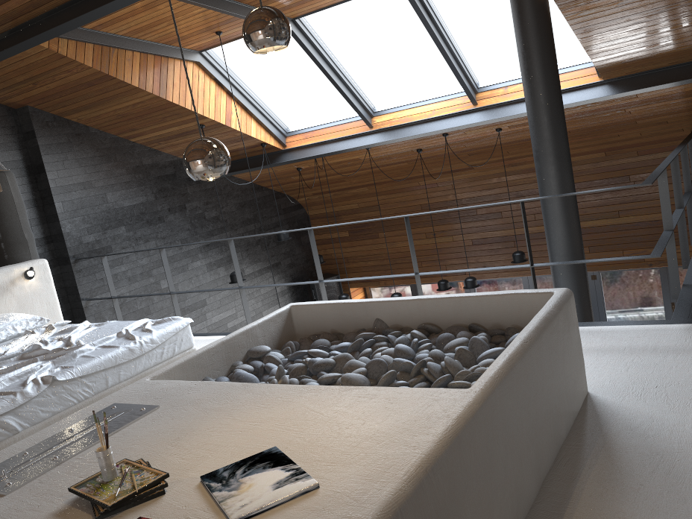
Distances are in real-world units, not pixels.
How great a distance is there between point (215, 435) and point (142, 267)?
6.18 meters

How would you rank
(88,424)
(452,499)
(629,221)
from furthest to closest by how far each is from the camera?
1. (629,221)
2. (88,424)
3. (452,499)

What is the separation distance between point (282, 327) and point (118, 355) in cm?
100

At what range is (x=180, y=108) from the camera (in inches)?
282

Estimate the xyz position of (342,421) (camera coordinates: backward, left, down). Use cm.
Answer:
(-230, 1, 57)

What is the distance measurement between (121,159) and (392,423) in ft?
22.2

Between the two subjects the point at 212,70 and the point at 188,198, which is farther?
the point at 188,198

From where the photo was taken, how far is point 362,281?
1104cm

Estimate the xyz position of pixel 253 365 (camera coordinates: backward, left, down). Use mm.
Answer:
(-3796, 533, 606)

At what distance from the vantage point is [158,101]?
275 inches

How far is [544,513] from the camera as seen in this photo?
2.52 meters

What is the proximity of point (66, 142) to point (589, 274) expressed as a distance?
7138 mm

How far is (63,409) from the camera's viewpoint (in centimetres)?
354

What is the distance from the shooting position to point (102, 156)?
7.84 m

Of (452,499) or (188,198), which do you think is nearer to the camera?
(452,499)

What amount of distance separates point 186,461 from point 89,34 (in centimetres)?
513

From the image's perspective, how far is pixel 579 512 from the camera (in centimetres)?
248

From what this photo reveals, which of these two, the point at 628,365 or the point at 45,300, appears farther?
the point at 45,300

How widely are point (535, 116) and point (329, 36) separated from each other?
268 centimetres

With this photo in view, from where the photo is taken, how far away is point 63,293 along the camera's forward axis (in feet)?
24.6

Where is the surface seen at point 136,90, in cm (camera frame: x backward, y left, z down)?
(-670, 212, -171)

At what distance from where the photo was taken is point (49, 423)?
11.3 ft

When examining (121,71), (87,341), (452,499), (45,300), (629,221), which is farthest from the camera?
(629,221)
